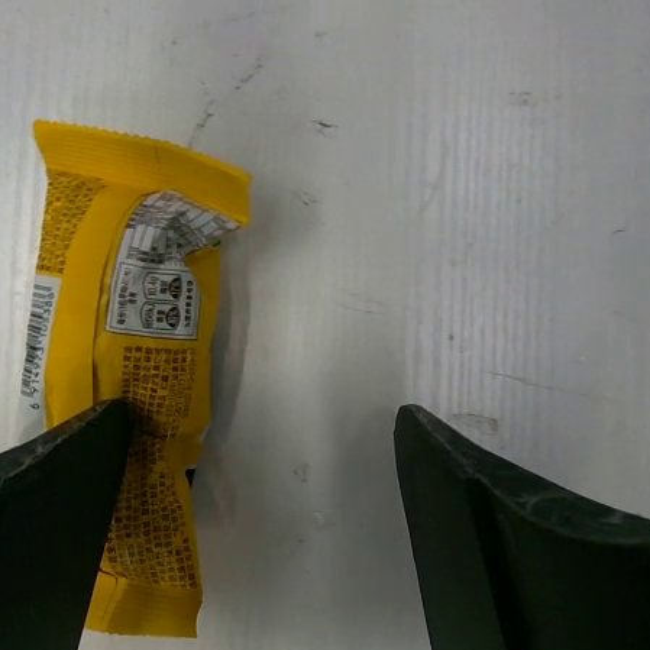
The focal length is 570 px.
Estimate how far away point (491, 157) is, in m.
0.159
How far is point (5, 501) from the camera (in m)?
0.086
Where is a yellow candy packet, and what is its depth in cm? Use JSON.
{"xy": [139, 209], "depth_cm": 13.8}
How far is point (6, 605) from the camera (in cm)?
8.7
